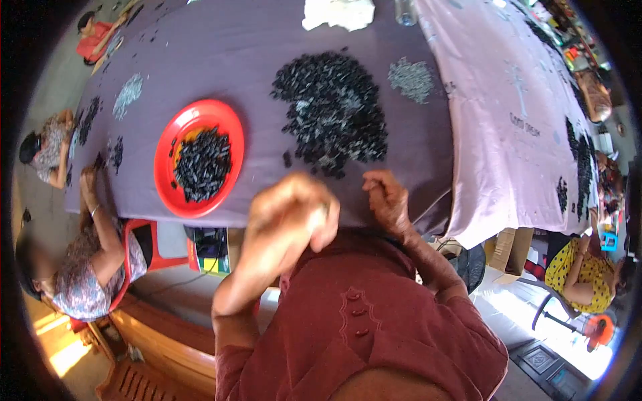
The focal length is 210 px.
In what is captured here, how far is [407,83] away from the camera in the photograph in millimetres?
384

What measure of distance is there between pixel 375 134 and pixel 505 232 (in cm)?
89.7

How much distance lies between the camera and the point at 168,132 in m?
0.361

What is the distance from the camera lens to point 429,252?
0.351 m

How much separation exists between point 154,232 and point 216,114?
26.66 inches

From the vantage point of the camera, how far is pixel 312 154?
38.6 cm

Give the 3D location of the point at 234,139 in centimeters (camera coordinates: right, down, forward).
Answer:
(-19.4, -14.3, 37.6)

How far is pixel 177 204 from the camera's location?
0.377 metres

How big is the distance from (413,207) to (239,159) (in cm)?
36.4

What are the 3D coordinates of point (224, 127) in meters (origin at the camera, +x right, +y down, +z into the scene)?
(-0.224, -0.174, 0.379)

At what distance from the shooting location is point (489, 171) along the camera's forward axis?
380 millimetres

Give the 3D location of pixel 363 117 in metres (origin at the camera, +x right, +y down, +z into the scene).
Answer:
(0.069, -0.180, 0.376)

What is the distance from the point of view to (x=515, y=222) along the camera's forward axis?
410mm

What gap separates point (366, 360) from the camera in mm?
151

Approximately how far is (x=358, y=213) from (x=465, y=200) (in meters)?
0.260

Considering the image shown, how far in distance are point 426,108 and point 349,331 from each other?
464 millimetres

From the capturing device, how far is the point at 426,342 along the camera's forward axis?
167 mm
